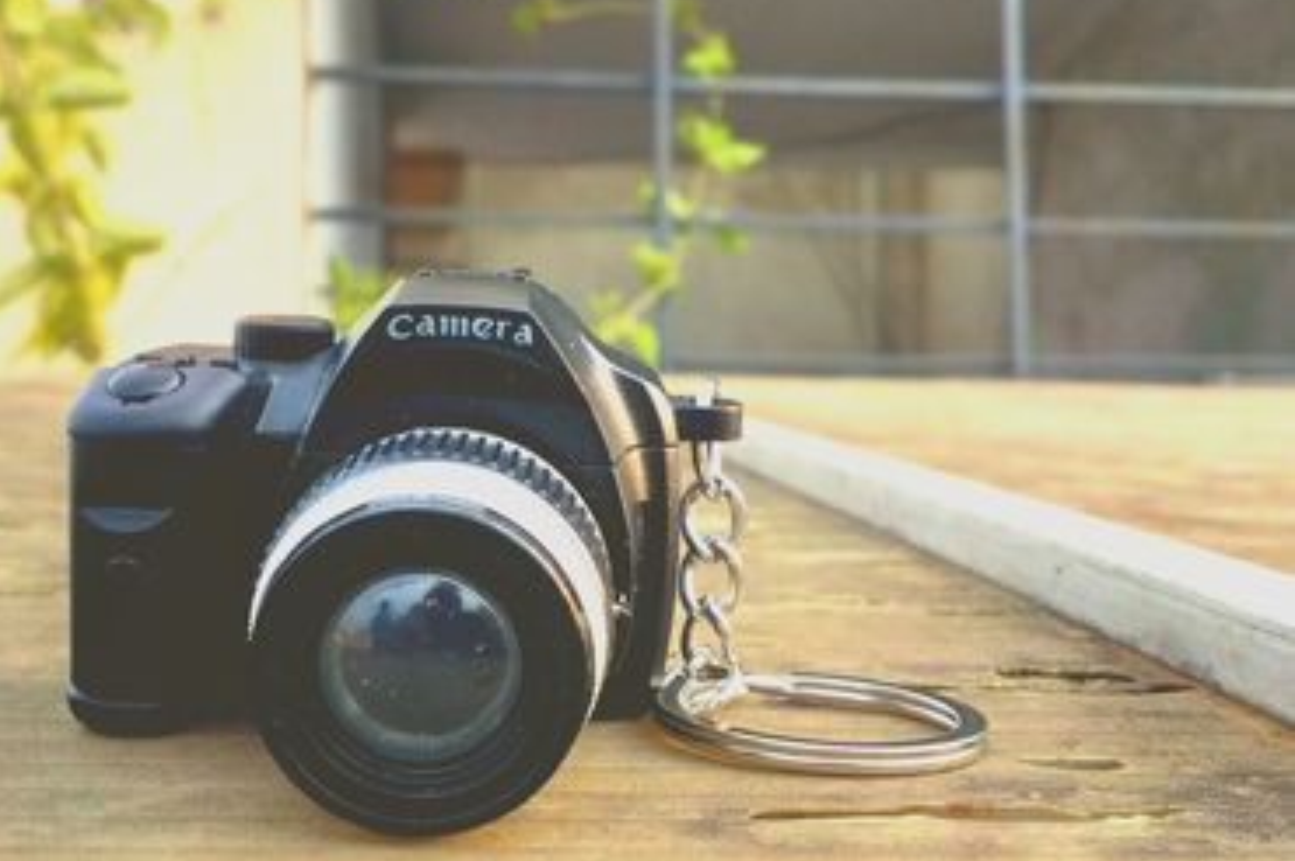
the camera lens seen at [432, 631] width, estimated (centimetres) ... 2.5
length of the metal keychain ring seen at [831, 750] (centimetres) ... 2.6
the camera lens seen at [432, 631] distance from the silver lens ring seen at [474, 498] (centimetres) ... 1.0
